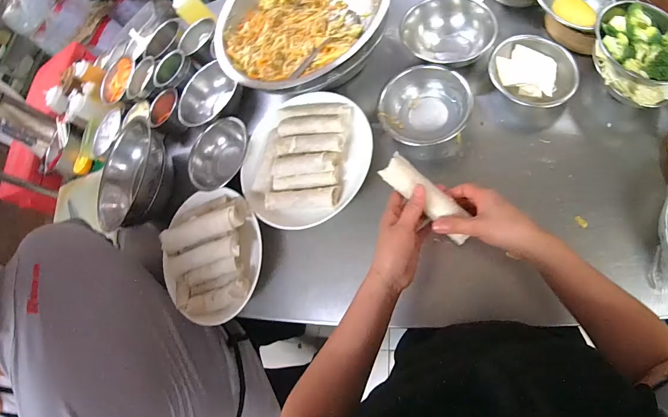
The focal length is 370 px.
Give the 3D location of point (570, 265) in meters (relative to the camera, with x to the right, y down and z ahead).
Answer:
(0.257, 0.061, 0.336)

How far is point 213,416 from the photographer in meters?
0.572

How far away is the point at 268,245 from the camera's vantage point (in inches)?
25.61

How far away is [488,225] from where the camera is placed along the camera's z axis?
401mm

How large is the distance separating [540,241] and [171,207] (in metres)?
0.758

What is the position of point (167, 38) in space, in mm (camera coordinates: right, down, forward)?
(-530, -516, 948)

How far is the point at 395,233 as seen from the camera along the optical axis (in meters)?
0.439

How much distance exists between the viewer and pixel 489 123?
56.8 cm

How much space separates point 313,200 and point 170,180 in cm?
40.9

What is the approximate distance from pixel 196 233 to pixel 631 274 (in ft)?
2.372

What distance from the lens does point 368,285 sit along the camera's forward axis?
0.430 metres

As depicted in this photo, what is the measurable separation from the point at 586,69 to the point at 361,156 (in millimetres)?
470

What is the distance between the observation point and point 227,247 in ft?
1.970

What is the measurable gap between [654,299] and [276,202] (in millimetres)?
657

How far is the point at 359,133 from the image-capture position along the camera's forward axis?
2.014ft

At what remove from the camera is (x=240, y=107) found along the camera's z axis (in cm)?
74.9

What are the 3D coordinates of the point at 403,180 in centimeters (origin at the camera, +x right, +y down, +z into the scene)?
(8.9, -3.6, 46.7)
